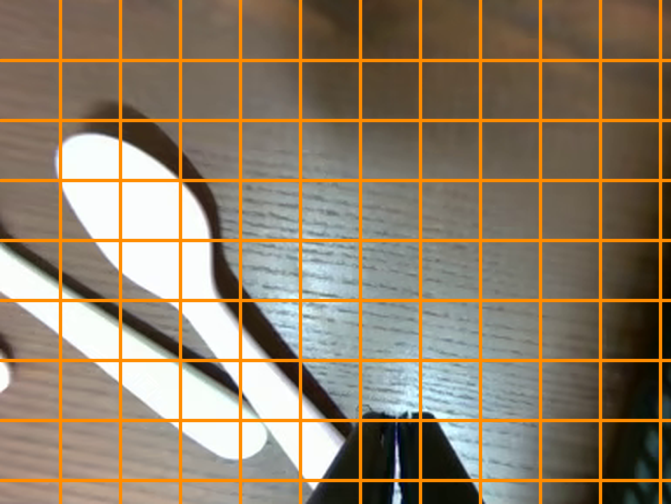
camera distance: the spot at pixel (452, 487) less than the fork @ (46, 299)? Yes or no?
yes
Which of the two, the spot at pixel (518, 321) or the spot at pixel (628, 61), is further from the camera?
the spot at pixel (518, 321)
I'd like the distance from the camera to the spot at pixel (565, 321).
18.1 centimeters
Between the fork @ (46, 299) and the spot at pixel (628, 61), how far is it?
19.1 centimeters
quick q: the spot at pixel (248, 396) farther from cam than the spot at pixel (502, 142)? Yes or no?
yes
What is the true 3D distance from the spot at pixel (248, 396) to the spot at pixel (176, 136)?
8.8 centimeters
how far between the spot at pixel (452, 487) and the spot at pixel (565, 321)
13.0 centimeters
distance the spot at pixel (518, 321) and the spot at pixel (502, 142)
6.0 centimeters
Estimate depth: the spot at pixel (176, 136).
17.0 centimeters
